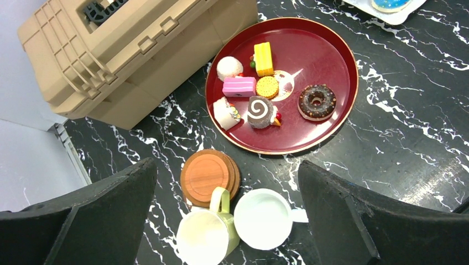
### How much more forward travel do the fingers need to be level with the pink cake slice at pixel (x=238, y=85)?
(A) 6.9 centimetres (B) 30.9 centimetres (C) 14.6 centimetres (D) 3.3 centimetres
B

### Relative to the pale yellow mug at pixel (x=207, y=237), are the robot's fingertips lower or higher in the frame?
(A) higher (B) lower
A

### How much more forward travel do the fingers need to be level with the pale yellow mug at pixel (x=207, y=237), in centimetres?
2.7 centimetres

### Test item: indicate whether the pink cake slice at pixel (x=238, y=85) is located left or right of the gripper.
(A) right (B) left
A

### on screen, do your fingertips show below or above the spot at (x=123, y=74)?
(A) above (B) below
B

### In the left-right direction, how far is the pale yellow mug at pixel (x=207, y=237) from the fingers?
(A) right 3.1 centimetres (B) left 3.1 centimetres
B

